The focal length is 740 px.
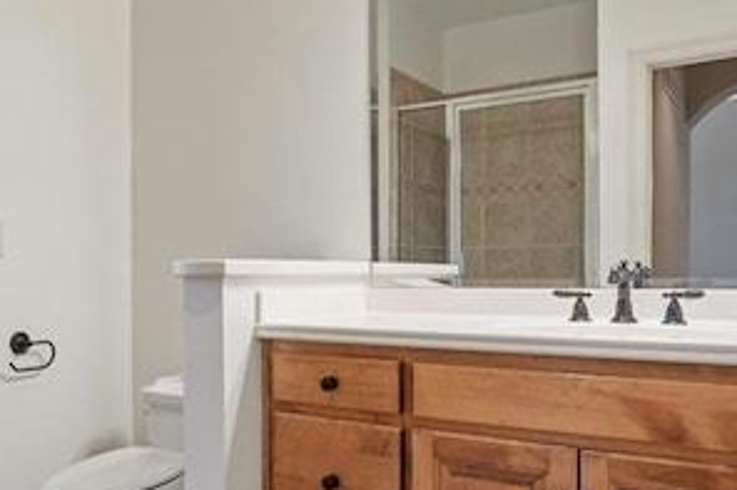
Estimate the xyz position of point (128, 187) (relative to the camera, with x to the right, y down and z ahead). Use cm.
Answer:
(-89, -21, 266)

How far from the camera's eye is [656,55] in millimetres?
1975

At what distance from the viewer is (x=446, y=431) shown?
58.4 inches

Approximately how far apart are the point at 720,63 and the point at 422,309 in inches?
37.3

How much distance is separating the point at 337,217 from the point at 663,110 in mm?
919

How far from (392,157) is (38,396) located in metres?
1.35

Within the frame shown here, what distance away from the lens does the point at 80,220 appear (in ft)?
8.07

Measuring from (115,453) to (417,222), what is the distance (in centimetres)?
112

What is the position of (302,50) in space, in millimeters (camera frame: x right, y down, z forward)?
(-220, -612, 2352)

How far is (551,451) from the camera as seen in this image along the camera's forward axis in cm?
138

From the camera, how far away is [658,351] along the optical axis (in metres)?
1.29

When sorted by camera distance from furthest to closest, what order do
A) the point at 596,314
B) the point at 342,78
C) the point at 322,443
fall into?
1. the point at 342,78
2. the point at 596,314
3. the point at 322,443

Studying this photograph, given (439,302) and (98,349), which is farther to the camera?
(98,349)

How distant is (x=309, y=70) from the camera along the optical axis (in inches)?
92.1

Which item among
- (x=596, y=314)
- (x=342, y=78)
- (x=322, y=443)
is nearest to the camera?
(x=322, y=443)

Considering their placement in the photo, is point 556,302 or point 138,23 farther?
point 138,23

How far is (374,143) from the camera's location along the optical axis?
2237 mm

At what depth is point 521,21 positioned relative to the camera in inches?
82.9

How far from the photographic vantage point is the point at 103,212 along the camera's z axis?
255 cm

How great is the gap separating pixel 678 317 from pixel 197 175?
155cm

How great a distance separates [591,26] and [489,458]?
47.2 inches

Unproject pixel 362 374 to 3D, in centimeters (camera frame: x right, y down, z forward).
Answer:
(-2, 27, 157)

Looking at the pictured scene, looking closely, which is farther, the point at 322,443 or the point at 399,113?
the point at 399,113
